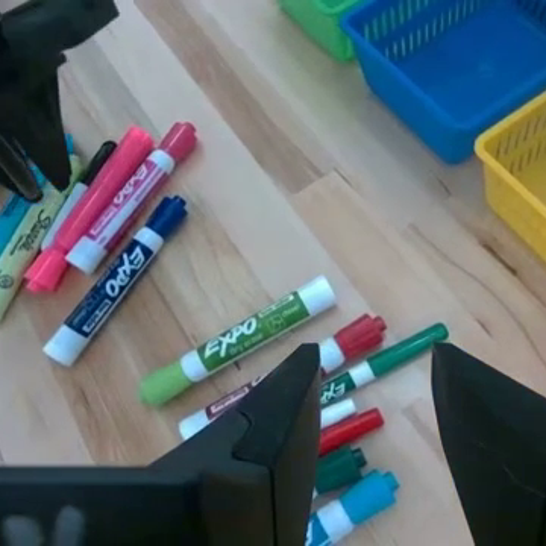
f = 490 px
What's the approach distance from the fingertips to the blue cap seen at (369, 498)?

It's 8.7 cm.

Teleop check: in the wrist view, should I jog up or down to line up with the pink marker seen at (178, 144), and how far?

Shift 2.2 cm up to line up.

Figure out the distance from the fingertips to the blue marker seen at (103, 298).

23.1 cm.

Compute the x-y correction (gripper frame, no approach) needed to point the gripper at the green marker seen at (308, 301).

To center the green marker seen at (308, 301) on the tool axis, the gripper moves 2.3 cm to the left and 5.5 cm down.

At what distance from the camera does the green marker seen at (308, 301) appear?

It's about 27.5 cm away.

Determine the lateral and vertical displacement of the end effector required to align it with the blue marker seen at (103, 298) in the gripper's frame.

Aligning the claw with the blue marker seen at (103, 298) in the gripper's frame takes 14.4 cm to the left and 5.9 cm down.

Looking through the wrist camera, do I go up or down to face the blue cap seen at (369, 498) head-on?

Head down to aim at the blue cap seen at (369, 498).

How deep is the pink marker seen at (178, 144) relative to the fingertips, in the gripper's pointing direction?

24.3 cm more.

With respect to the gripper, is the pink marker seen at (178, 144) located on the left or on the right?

Should be left.

